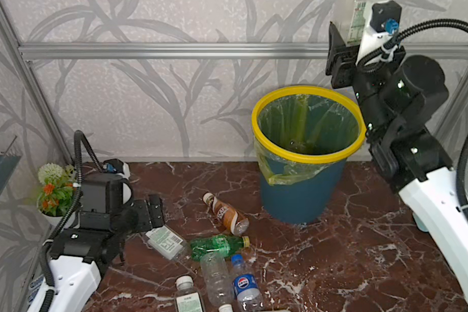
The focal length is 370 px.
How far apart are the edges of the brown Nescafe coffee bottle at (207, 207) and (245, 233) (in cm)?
13.7
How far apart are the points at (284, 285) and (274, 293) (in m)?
0.035
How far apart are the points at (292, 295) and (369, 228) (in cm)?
31.5
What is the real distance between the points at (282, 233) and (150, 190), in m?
0.431
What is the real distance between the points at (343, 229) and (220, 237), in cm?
35.7
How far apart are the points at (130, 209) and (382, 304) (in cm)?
65.0
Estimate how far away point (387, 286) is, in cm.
96.3
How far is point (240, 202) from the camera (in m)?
1.142
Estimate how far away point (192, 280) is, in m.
0.947
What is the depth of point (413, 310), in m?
0.921
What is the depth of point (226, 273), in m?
0.931
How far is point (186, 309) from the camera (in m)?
0.876
